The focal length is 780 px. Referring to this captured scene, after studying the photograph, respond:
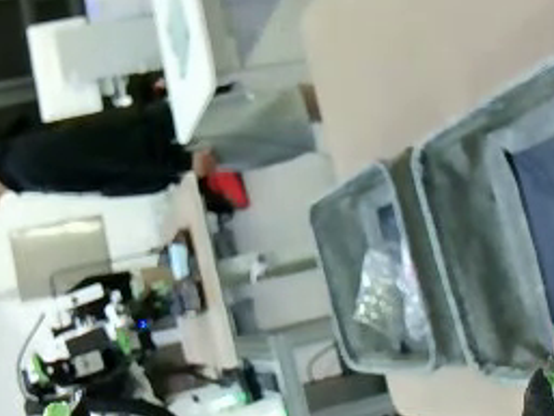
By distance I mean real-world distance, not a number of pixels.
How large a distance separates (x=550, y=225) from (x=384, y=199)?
1.145ft

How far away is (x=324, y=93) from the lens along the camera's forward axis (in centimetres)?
113.3

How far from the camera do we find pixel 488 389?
0.815 m

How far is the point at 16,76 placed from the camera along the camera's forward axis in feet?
18.772

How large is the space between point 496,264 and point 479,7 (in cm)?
23.5

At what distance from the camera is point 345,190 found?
992 mm

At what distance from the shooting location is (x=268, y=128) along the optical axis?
2.700m

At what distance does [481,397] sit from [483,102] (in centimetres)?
38.9

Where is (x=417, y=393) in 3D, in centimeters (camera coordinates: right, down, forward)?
(18.5, 24.5, 101.4)

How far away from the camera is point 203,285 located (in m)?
2.447

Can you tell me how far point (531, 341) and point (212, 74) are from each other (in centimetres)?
131.0

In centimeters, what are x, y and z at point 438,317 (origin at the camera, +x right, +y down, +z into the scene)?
(15.3, 10.5, 73.4)

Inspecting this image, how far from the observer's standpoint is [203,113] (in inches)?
79.71

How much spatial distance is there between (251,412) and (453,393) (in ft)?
5.177

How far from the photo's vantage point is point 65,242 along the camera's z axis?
5927 millimetres

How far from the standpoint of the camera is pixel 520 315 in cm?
68.5

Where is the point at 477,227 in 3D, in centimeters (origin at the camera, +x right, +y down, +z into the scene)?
(18.2, 1.8, 70.0)
